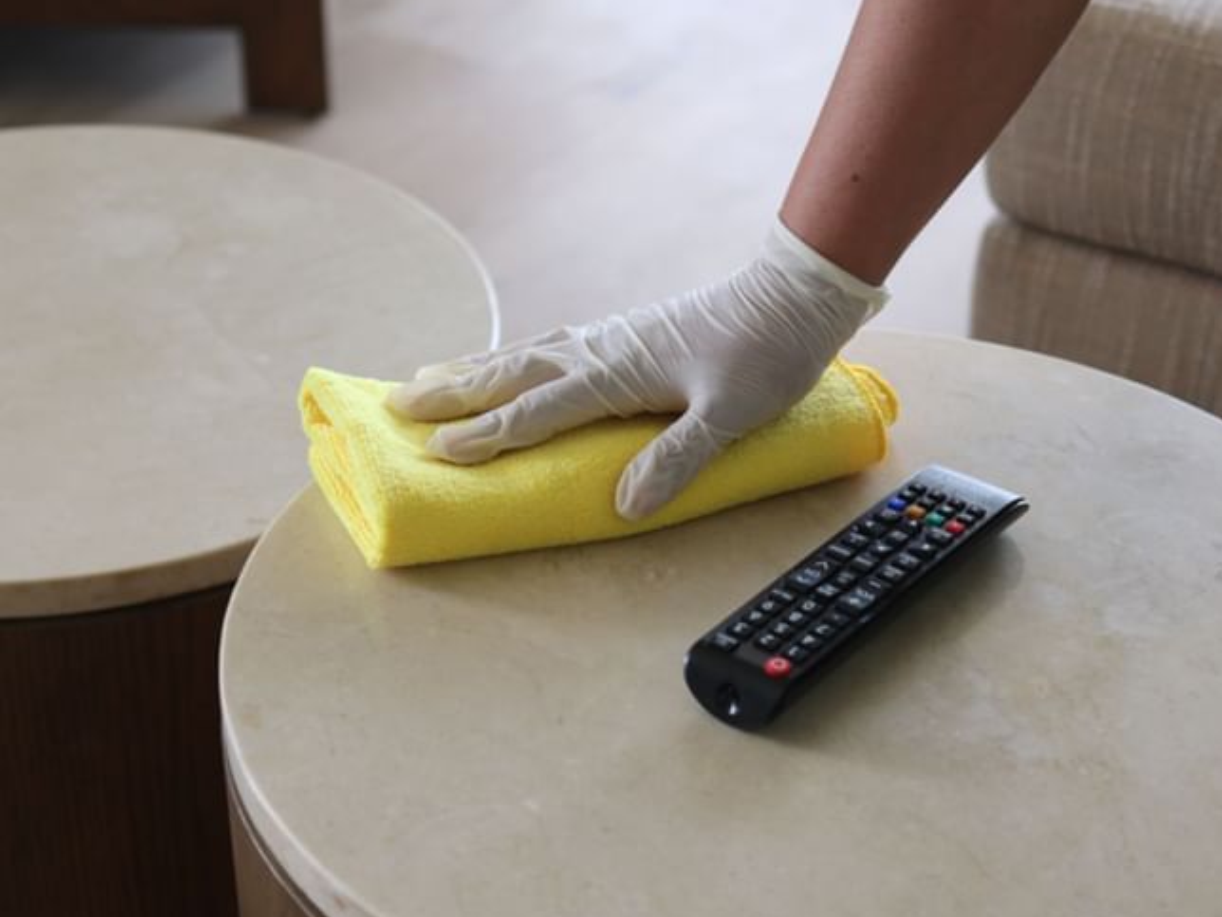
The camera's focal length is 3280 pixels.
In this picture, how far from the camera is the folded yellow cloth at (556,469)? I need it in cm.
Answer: 137.2
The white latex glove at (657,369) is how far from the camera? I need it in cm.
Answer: 142.0
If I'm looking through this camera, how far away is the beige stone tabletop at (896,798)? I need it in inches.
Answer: 49.1
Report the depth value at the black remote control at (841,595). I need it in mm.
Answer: 1328
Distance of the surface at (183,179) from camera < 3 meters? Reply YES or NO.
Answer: YES
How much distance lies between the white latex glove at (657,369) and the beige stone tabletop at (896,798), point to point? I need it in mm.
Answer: 262
